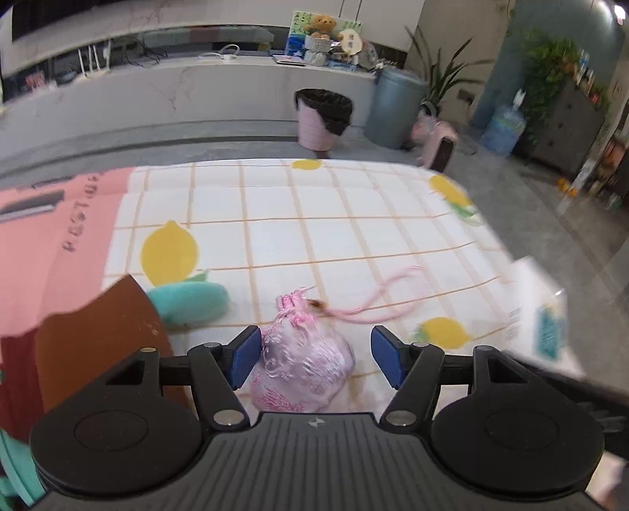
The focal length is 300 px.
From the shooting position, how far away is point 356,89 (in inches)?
50.90

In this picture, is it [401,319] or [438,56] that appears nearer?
[401,319]

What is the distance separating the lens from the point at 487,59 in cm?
143.9

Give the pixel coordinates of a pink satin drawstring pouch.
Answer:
(303, 362)

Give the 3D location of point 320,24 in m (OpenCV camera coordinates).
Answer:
(0.031, -1.210, 1.132)

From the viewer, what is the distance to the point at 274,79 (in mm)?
1173

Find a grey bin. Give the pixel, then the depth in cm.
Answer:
(397, 106), 121.1 cm

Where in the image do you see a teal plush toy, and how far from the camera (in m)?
[193, 301], 0.155 m

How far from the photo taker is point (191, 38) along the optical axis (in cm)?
107.7

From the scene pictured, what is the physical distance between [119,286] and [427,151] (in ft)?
4.50

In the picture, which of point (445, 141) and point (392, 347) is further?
point (445, 141)

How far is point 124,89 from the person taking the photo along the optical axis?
96.6cm

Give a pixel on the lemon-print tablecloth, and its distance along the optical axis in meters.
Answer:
(299, 232), 0.242 meters

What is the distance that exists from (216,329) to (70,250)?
14.9 centimetres

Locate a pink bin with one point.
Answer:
[317,120]

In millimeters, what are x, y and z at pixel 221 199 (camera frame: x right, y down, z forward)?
(-82, -56, 248)

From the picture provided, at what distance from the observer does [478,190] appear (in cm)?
129.8

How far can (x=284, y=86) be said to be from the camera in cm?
121.1

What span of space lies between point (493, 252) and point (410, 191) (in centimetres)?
11.9

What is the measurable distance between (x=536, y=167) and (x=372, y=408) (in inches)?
114.51

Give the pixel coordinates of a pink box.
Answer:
(51, 244)

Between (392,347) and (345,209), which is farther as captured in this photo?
(345,209)

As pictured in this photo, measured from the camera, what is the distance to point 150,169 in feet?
0.84
